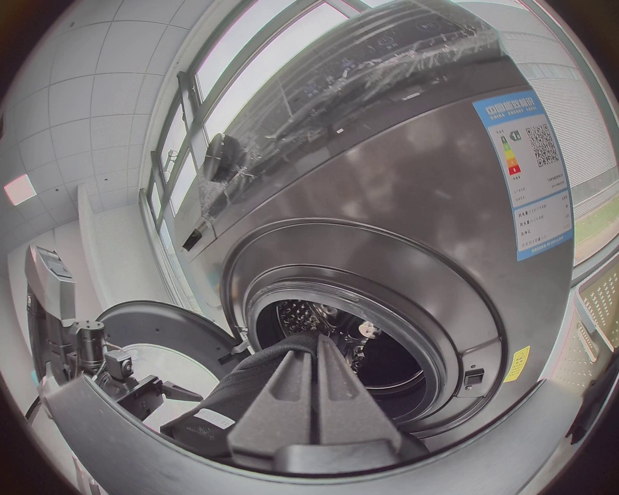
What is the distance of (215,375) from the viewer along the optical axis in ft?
0.878

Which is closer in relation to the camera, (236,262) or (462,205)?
(462,205)

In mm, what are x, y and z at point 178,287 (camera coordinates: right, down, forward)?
(-2715, 843, 2862)

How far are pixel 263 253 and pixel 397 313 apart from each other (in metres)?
0.160

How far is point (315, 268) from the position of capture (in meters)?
0.169

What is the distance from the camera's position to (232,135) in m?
0.163

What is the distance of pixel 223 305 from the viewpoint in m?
0.310

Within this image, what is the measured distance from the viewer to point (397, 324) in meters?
0.137

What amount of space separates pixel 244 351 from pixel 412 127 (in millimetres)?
439

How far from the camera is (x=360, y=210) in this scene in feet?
0.396

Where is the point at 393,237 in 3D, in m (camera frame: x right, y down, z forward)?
(0.062, -0.007, 0.116)

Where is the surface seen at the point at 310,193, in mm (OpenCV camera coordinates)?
(1, -45, 136)

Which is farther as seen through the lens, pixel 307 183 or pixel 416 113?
pixel 307 183

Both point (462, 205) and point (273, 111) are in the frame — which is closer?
point (462, 205)

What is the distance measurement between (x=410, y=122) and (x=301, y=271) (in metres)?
0.163

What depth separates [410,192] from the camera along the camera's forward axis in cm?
9.9

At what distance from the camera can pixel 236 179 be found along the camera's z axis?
0.546 feet

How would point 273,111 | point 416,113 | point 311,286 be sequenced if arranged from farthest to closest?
point 311,286, point 273,111, point 416,113

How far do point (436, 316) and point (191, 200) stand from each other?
1.218 ft

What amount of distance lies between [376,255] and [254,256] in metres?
0.149

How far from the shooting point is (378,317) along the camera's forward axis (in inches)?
5.68

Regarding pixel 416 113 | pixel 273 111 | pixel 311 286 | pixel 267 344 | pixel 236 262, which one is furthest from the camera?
pixel 267 344

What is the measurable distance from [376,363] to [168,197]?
3.084m
